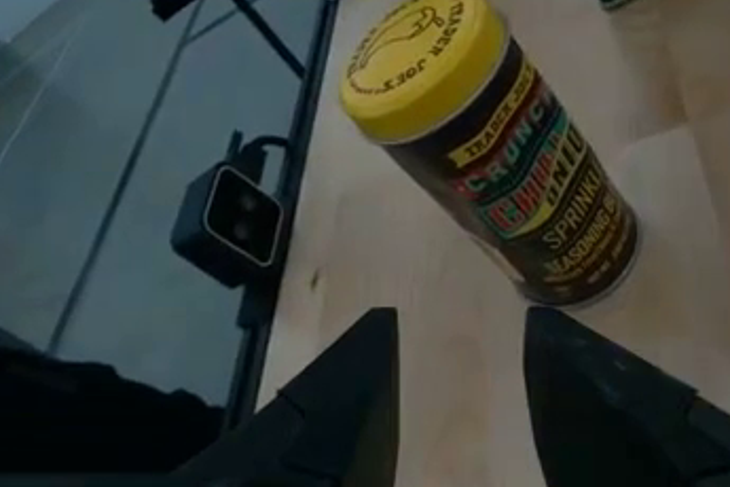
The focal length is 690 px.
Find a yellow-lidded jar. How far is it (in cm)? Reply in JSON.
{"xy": [485, 119], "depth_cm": 18.1}
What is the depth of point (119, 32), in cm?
396.0
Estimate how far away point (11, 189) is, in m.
3.515
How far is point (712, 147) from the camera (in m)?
0.241
